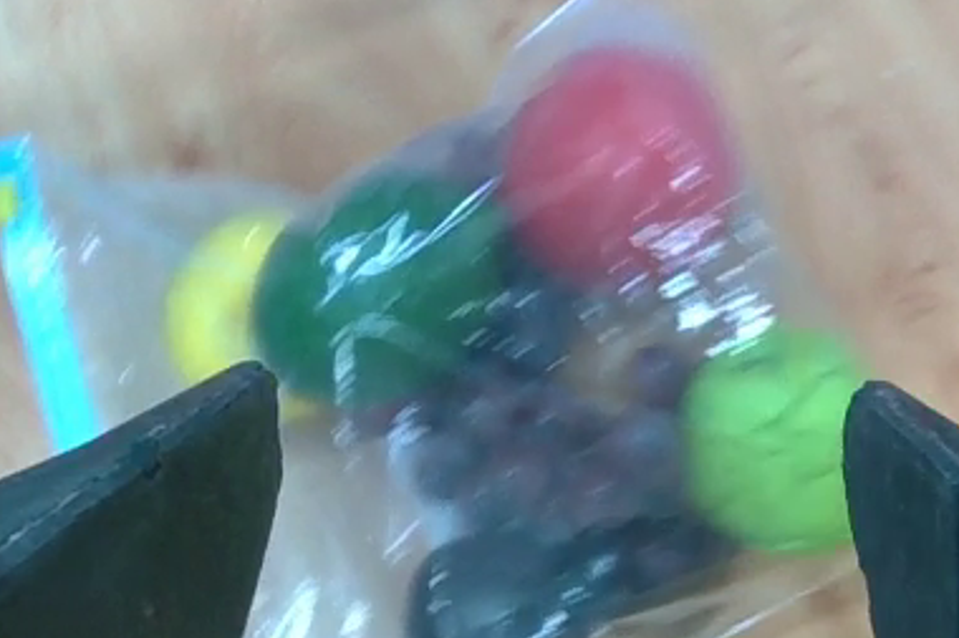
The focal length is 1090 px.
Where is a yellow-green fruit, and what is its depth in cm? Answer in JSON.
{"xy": [773, 392], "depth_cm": 32.1}
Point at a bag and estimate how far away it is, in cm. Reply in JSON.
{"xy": [528, 316], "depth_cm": 33.4}
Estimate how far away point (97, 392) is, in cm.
39.0
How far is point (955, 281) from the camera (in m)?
0.442
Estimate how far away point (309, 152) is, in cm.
44.2
